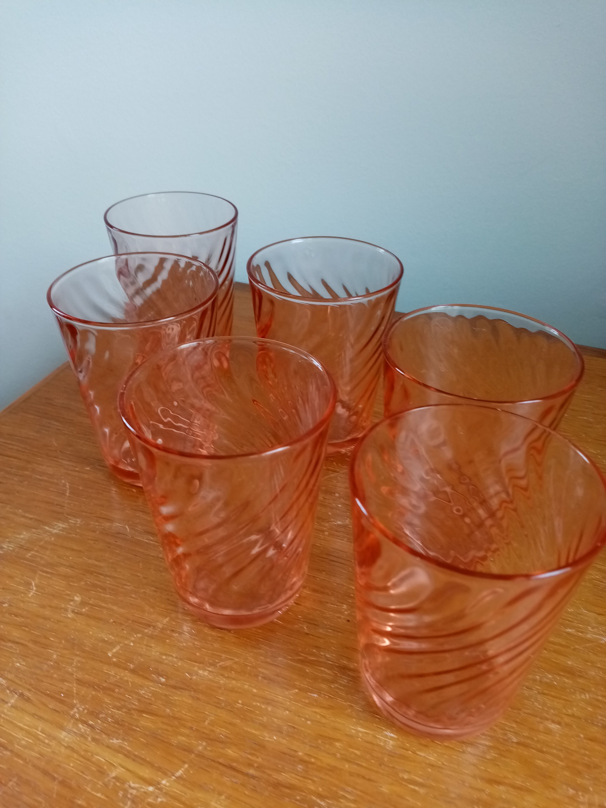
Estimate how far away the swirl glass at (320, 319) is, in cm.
32.7
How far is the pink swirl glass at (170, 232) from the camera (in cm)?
38.5
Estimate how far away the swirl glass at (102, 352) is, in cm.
30.6
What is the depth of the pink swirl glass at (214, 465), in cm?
24.1
